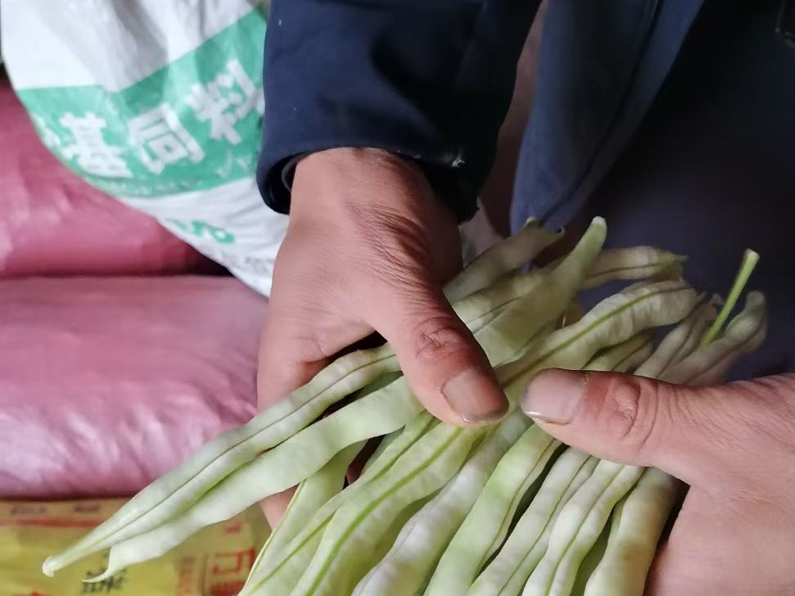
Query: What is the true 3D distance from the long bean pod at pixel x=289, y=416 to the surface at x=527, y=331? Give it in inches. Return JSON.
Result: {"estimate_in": 3.1}
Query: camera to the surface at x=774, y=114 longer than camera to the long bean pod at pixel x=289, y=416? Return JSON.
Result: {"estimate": true}
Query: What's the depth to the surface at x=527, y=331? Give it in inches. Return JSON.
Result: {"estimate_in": 16.0}
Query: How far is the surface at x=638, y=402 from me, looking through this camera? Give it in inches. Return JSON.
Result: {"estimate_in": 14.3}
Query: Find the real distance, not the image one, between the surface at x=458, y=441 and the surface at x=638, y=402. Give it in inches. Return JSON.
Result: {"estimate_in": 2.3}
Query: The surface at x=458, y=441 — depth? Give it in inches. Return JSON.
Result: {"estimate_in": 15.3}
